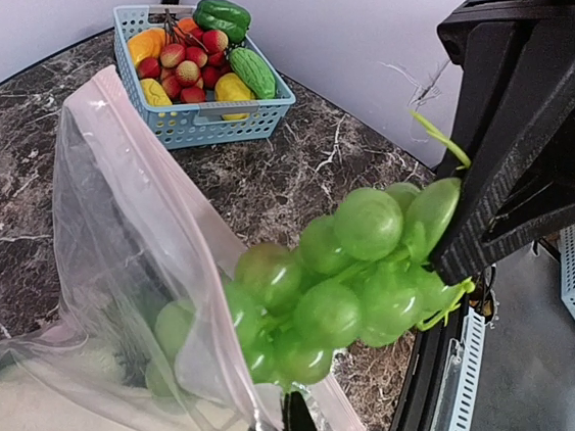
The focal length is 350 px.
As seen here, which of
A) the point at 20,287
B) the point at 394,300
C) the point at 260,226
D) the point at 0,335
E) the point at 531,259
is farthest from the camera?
the point at 531,259

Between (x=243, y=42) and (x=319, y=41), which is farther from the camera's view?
(x=319, y=41)

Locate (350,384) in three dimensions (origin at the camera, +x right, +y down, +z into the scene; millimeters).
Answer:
(70, 182, 345)

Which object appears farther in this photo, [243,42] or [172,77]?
[243,42]

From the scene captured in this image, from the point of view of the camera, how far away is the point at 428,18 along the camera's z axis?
1.765 feet

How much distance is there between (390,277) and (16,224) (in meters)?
0.382

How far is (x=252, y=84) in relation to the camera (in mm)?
463

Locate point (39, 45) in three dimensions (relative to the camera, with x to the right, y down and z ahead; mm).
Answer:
(-421, -295, 445)

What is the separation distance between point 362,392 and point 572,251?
655 mm

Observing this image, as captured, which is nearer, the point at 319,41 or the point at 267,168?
the point at 267,168

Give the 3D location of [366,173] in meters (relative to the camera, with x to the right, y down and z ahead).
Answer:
(0.129, -0.069, 0.562)

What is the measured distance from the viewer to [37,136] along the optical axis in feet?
1.205

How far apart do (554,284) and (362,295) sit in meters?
0.799

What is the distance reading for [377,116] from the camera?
0.713m

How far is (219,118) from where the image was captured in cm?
43.3

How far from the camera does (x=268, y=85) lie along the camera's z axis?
45.9cm

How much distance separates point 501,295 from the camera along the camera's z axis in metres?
0.523

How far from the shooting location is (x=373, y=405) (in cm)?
33.7

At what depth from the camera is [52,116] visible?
0.393 metres

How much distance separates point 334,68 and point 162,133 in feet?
1.408

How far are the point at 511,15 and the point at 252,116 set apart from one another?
0.393 metres

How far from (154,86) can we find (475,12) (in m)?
0.422

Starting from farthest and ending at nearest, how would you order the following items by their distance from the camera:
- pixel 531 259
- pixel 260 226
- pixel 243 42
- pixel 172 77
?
1. pixel 531 259
2. pixel 243 42
3. pixel 172 77
4. pixel 260 226
